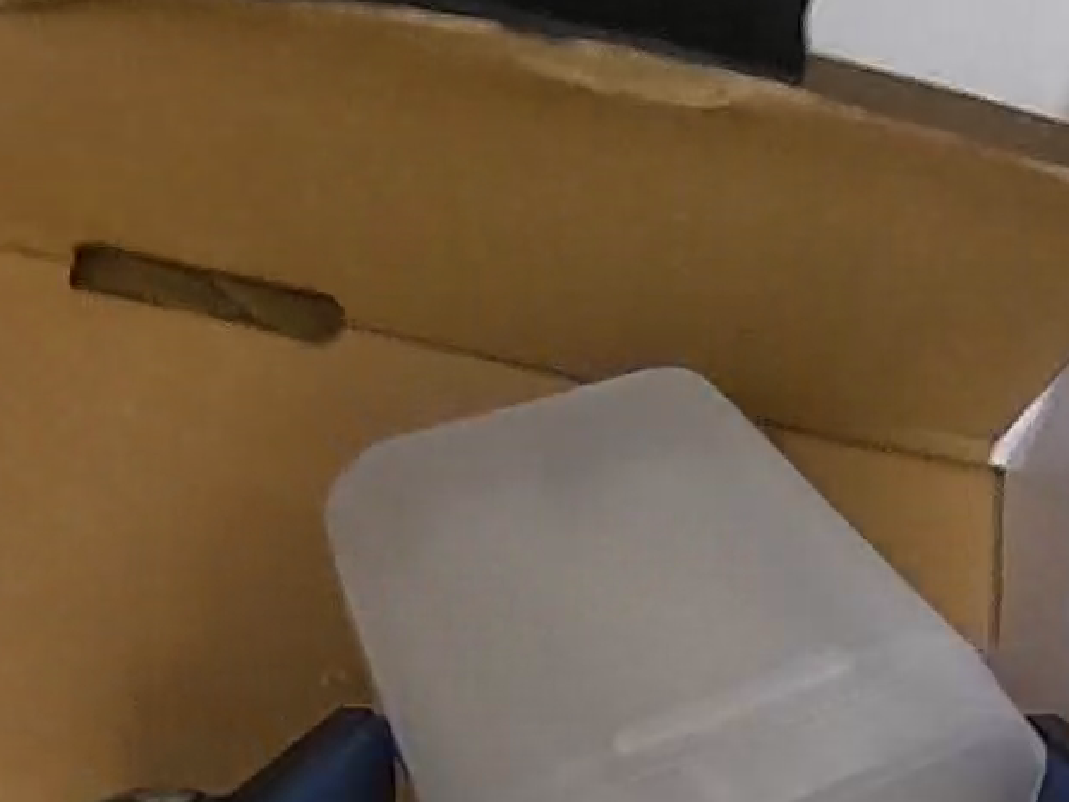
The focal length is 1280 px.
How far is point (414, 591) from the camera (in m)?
0.137
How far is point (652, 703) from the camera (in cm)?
12.0
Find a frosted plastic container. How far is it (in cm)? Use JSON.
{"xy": [706, 770], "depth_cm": 11.3}
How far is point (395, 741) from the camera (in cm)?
12.4
